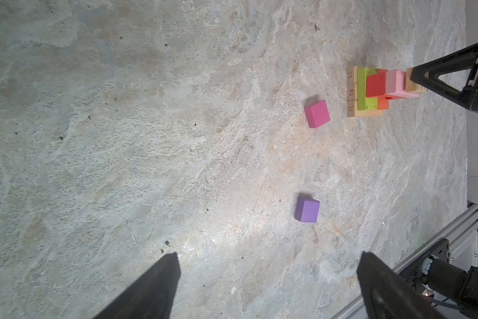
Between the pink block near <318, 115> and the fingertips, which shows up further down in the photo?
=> the fingertips
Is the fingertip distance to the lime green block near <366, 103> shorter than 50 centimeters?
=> yes
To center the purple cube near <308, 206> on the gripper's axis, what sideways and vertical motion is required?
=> right 5.8 centimeters; down 11.8 centimeters
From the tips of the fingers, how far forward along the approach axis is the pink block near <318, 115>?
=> 22.0 centimeters
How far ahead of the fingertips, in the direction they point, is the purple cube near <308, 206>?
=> 16.5 centimeters
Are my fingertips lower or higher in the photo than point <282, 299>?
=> higher
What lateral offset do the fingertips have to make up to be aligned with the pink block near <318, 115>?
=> right 7.3 centimeters
